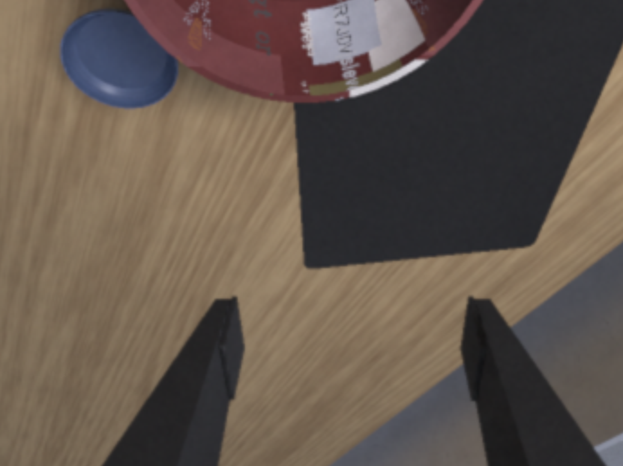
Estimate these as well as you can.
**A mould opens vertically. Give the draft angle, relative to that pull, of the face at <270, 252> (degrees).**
90

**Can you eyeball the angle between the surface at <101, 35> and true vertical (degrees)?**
90

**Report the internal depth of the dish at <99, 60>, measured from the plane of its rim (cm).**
1.1

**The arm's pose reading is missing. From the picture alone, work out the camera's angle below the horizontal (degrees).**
39

